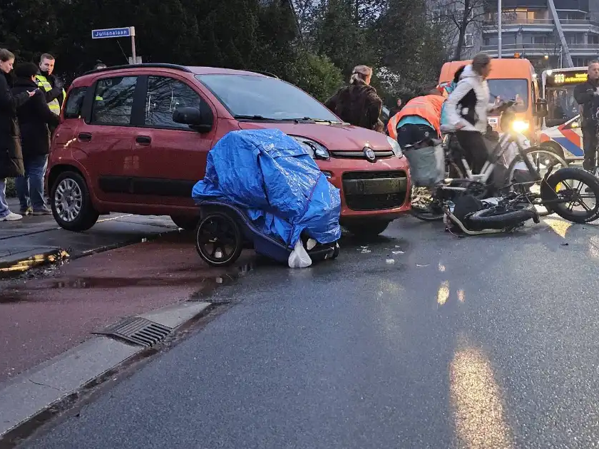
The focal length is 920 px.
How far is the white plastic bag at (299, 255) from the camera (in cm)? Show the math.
Opposite edges: (299, 239), (299, 268)
True size: about 24.4 cm
Apparent size = 268 - 239 = 29 px
Depth = focal length * true size / apparent size = 920 * 24.4 / 29 = 774.1 cm
